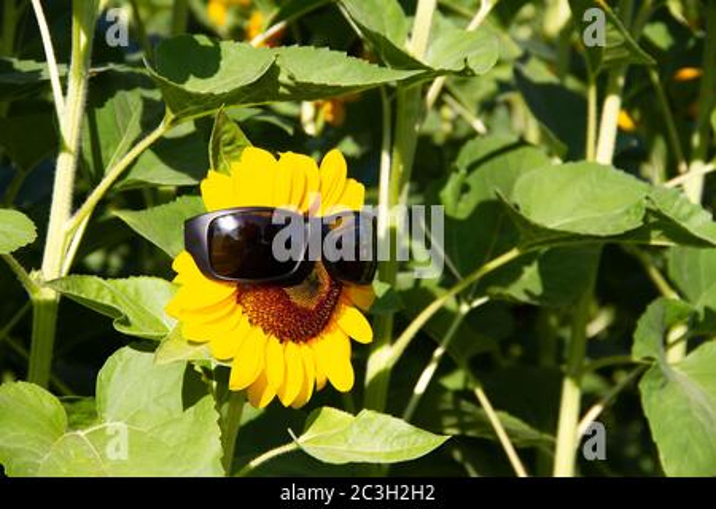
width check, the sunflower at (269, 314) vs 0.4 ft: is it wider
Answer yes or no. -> Yes.
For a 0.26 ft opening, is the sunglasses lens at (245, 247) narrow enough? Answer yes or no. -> Yes.
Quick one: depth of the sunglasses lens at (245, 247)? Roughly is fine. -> 5 ft.
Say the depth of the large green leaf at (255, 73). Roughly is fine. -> 5 ft.
